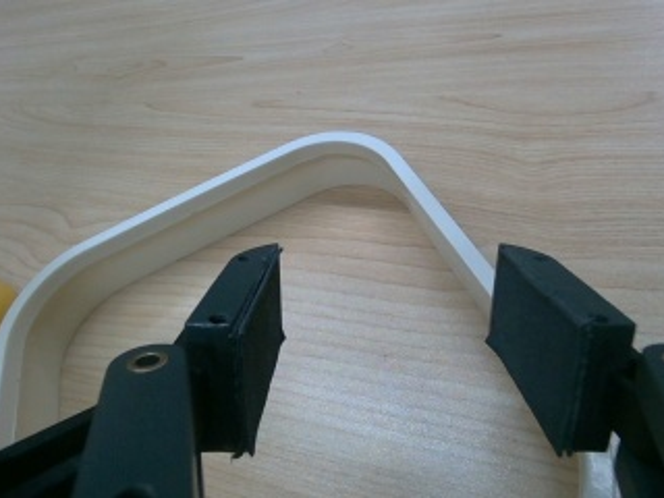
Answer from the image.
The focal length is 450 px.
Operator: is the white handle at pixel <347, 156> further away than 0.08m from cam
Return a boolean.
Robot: true
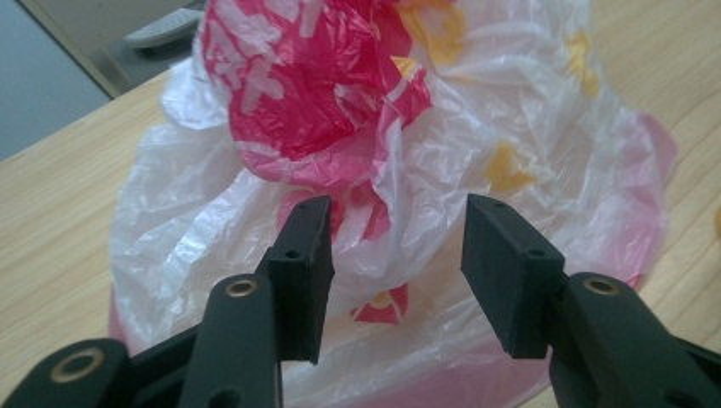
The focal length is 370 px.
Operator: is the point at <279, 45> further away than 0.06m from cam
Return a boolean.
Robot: true
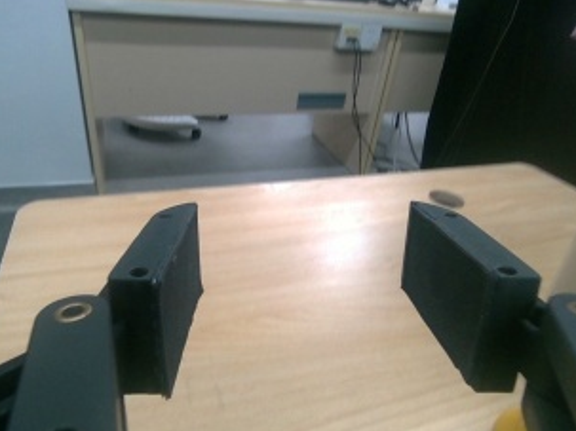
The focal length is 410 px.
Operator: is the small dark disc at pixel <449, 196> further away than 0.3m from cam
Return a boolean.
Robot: true
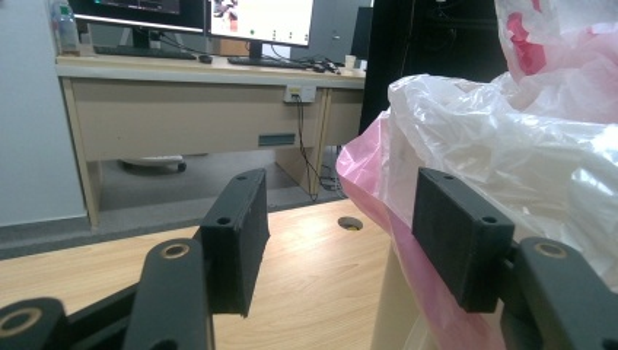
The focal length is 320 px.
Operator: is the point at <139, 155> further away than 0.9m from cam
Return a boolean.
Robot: true
